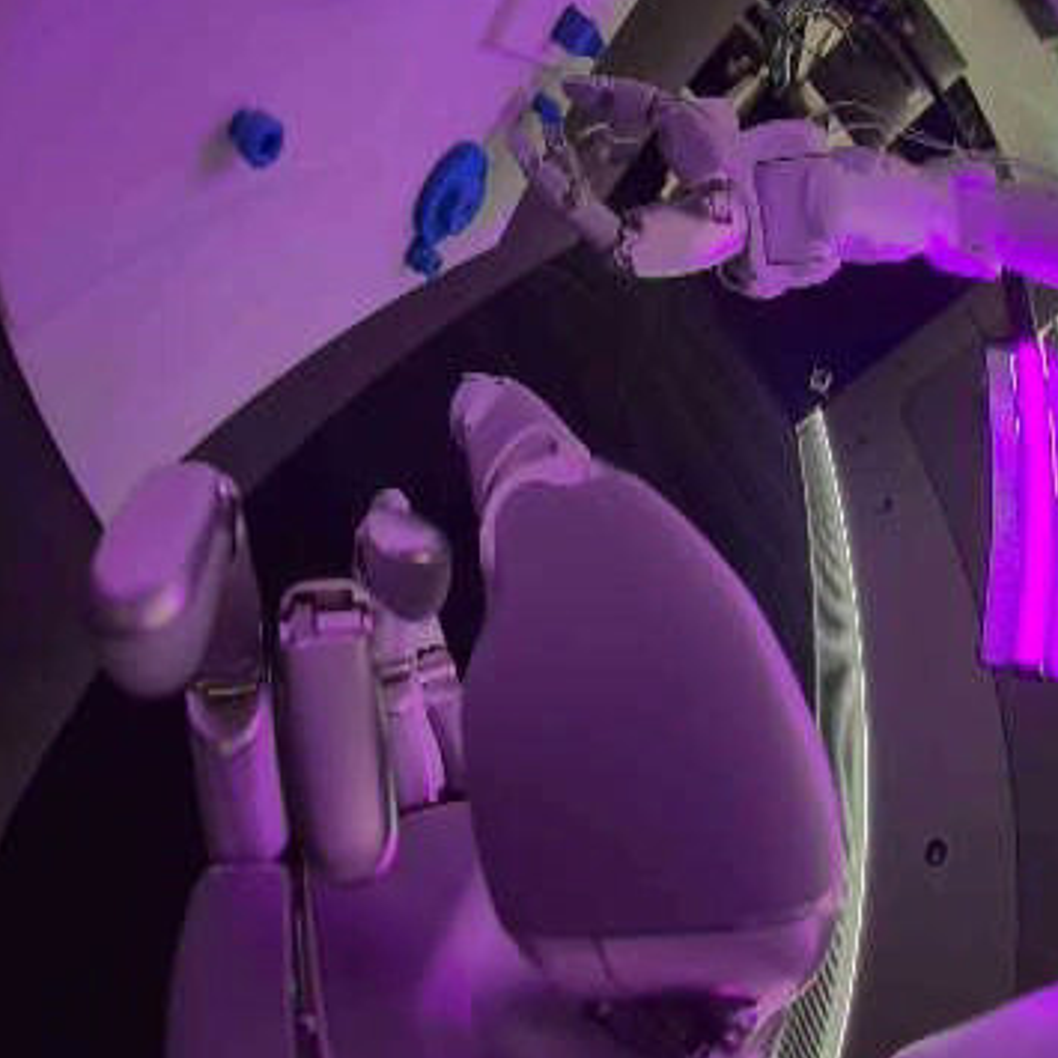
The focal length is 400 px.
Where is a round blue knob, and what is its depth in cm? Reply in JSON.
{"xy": [448, 189], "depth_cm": 20.1}
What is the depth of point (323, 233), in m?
0.16
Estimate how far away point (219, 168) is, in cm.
8.5
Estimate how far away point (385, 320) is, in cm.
29.5
